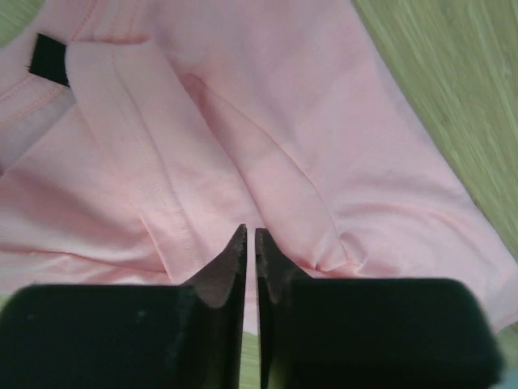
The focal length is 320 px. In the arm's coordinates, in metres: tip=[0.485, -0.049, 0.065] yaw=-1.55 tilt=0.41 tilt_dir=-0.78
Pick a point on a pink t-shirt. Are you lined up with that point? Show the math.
Pink t-shirt: at (209, 117)
Spot straight below the gripper: (229, 185)
Gap right in the picture ≈ -0.007 m
Gap up in the picture ≈ 0.041 m
Picture right, in the arm's axes = (cos(yaw), sin(yaw)) = (cos(-1.55), sin(-1.55)) = (0.021, -1.000)
Picture up, in the arm's axes = (-sin(yaw), cos(yaw)) = (1.000, 0.021)
Move = gap right · picture right + gap up · picture up = -0.007 · (0.021, -1.000) + 0.041 · (1.000, 0.021) = (0.041, 0.008) m
Goal = tip + move = (0.485, -0.049) + (0.041, 0.008) = (0.526, -0.041) m
Distance to move = √(0.041² + 0.008²) = 0.042 m
Lined up (within 0.02 m)? 0.042 ≥ 0.02, so no
